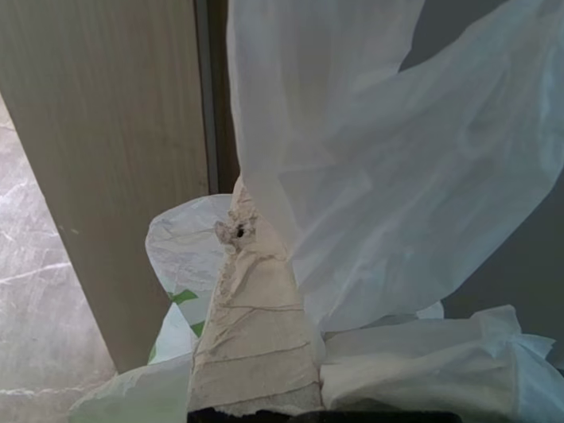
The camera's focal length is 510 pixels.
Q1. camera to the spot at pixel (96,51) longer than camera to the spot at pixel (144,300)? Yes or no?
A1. no

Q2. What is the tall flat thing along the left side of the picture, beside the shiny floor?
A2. A wooden panel

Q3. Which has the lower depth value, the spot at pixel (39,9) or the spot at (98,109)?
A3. spot at pixel (39,9)

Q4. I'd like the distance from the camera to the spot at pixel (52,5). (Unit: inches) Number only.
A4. 13.3

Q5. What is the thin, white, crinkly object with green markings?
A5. A plastic bag

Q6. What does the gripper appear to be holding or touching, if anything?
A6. Nothing that can be clearly seen

